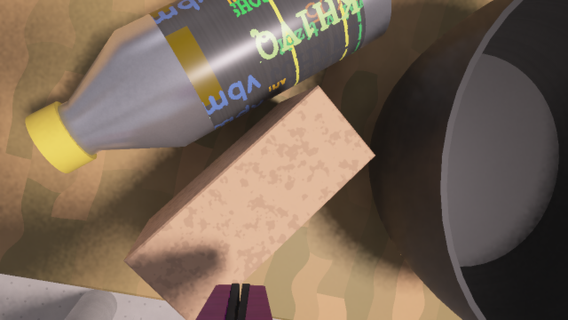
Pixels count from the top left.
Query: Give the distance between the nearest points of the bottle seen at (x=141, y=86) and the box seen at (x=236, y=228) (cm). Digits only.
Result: 0.4
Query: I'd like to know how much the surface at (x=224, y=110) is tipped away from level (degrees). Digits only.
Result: 56
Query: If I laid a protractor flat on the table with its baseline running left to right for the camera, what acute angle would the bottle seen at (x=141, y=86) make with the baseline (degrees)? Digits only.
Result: 29
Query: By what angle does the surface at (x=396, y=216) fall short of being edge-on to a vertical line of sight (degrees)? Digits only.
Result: 7
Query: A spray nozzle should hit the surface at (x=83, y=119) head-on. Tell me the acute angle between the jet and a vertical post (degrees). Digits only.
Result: 27
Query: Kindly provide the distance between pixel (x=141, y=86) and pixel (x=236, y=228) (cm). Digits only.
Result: 6.7
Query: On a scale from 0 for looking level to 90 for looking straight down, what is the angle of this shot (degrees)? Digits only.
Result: 77
